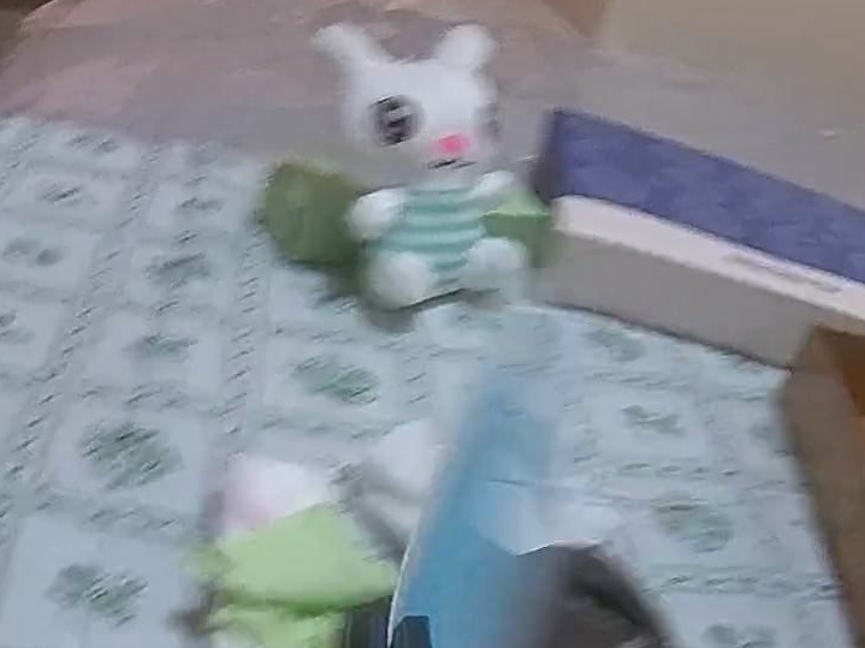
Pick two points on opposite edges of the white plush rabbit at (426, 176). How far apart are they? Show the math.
Physical span ≈ 15.2 cm
Edge pixels: (407, 60), (445, 293)
Span in the image = √((445 - 407)² + (293 - 60)²) = 236 px
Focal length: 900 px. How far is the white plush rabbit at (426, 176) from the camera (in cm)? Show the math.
Depth = focal length × physical span / span in the image = 900 × 15.2 / 236 = 58.0 cm
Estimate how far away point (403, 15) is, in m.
1.22
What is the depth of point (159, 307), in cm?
52.1
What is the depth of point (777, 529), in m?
0.48
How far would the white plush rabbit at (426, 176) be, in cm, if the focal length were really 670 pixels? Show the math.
Depth = focal length × physical span / span in the image = 670 × 15.2 / 236 = 43.2 cm
